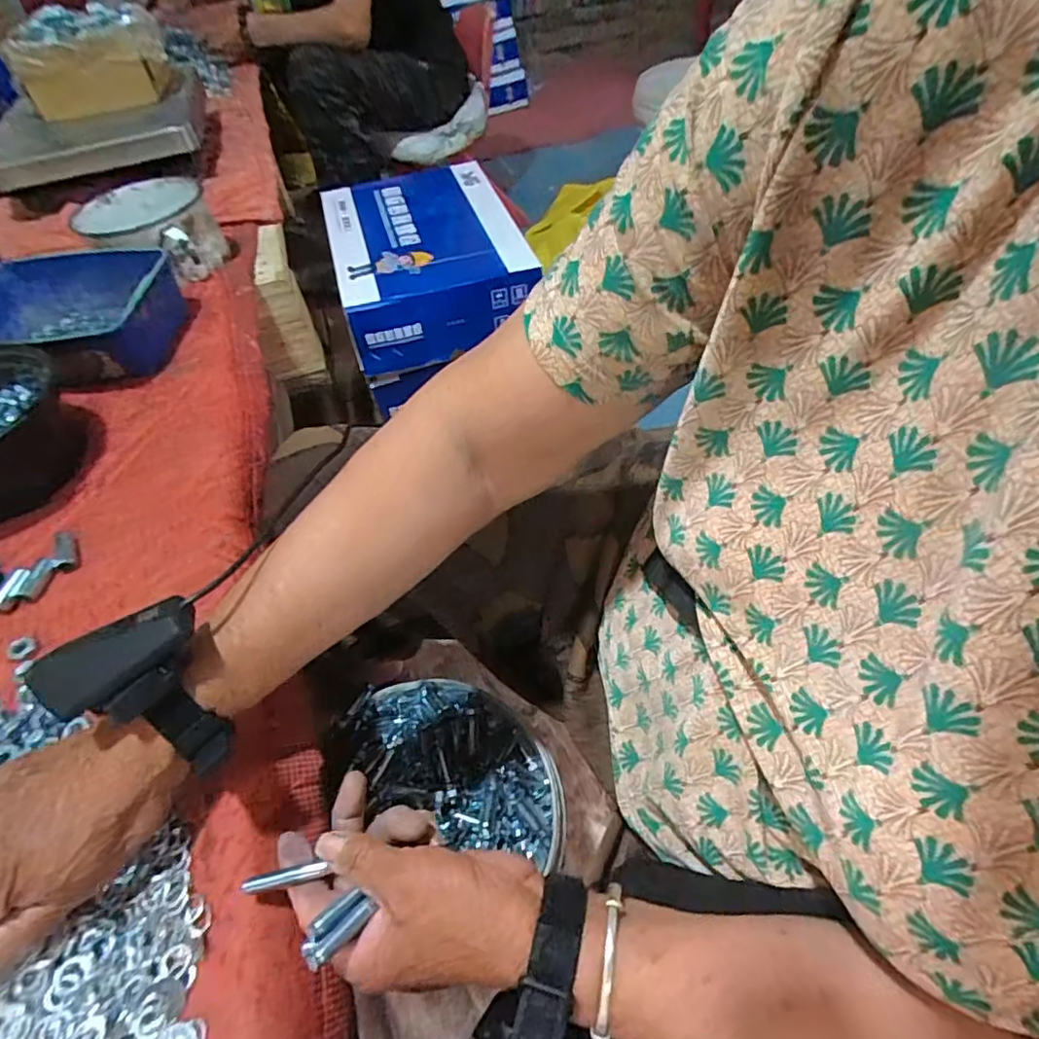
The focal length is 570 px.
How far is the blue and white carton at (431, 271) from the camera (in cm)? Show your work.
Edges: (341, 302), (538, 259)
True size ~ 33.6 cm
Size in the image = sqrt((538 - 341)**2 + (302 - 259)**2) = 202 px
Depth = focal length * true size / size in the image = 570 * 33.6 / 202 = 94.8 cm
